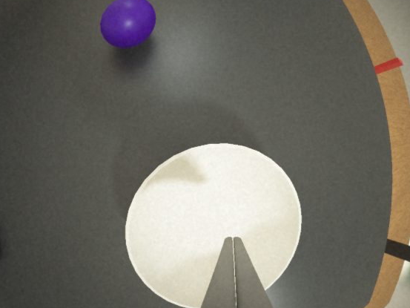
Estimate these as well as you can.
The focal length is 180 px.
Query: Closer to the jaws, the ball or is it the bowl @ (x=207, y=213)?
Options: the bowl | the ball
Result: the bowl
